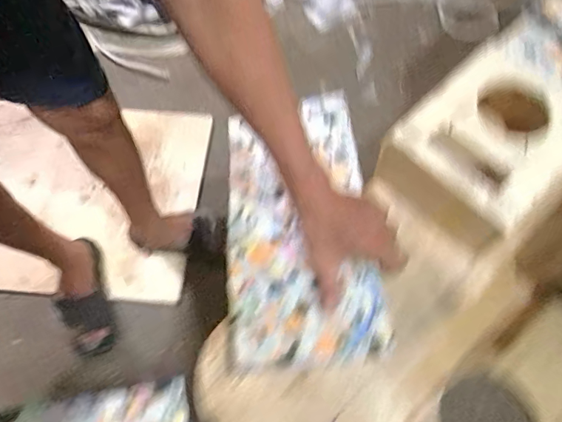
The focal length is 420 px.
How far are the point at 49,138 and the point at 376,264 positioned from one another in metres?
1.005

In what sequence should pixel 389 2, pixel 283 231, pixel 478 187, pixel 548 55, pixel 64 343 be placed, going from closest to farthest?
pixel 478 187 < pixel 283 231 < pixel 548 55 < pixel 64 343 < pixel 389 2

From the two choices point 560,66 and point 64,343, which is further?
point 64,343

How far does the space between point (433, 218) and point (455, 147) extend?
0.092 m

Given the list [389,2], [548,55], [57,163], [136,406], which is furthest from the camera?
[389,2]

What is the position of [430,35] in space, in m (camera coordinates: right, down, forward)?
(0.460, -0.536, 1.277)

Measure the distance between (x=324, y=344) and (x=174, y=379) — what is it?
0.507 feet

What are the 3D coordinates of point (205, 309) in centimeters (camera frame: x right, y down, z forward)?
(-16.9, 22.4, 94.8)

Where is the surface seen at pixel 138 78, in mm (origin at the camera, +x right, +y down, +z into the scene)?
(-419, -390, 1286)

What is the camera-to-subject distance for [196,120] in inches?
45.88

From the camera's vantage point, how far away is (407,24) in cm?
134.2

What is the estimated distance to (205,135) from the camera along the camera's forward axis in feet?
3.809

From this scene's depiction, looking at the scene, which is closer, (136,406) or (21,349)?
(136,406)

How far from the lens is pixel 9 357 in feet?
3.049

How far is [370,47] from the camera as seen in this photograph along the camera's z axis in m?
1.270

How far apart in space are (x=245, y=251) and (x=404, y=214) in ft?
0.688

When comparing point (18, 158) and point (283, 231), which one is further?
point (18, 158)

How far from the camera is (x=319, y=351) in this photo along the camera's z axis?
445 millimetres

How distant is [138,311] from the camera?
0.965 metres

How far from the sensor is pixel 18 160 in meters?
1.132

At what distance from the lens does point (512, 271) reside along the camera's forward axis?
3.153 ft

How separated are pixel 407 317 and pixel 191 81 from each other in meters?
0.991

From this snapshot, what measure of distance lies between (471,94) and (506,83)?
0.340 feet
